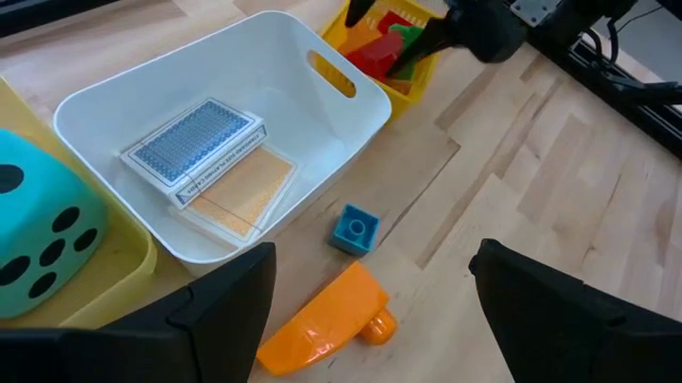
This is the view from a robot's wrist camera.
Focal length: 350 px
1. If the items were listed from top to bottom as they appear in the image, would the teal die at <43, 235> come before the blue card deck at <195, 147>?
no
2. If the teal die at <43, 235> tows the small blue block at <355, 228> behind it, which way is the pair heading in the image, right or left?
left
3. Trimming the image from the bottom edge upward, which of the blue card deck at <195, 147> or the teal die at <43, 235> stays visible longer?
the blue card deck
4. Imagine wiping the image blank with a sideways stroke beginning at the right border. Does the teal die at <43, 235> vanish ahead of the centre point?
no
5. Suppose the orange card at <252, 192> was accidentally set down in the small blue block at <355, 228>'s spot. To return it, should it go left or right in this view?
left
